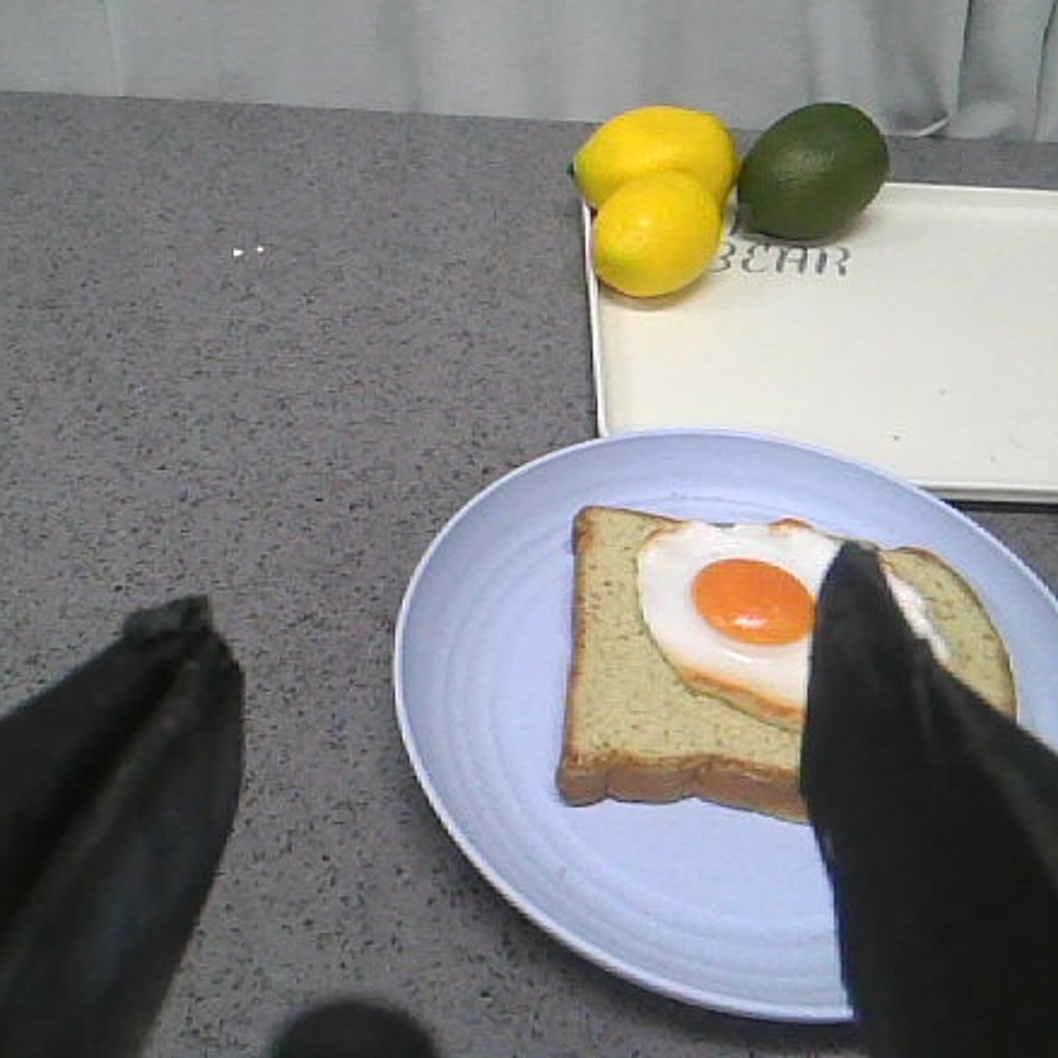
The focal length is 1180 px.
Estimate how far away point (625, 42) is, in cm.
72.9
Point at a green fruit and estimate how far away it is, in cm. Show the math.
Position in the image: (818, 165)
Endpoints: (754, 230), (866, 117)
Apparent size = sqrt((866 - 754)**2 + (230 - 117)**2) = 159 px
Real size ~ 8.0 cm
Depth = focal length * real size / apparent size = 1180 * 8.0 / 159 = 59.4 cm
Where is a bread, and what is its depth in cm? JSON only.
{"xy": [647, 738], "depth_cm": 35.5}
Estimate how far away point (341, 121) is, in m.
0.737
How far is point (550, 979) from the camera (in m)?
0.324
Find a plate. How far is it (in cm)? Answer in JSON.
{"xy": [700, 900], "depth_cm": 34.2}
